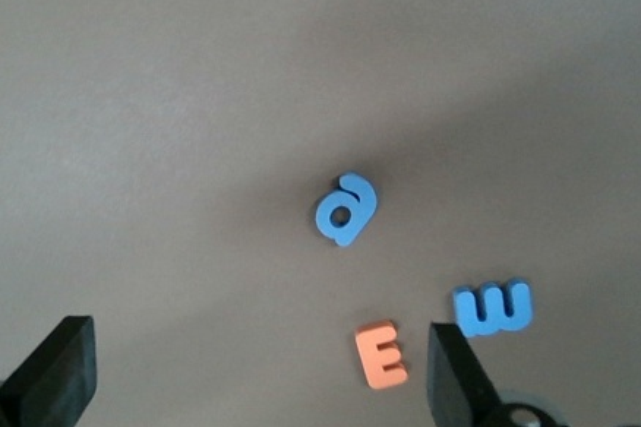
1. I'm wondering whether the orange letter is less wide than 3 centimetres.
yes
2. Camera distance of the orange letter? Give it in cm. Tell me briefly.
The depth is 28.6 centimetres.
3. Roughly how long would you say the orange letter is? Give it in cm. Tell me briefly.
Approximately 3.5 centimetres.
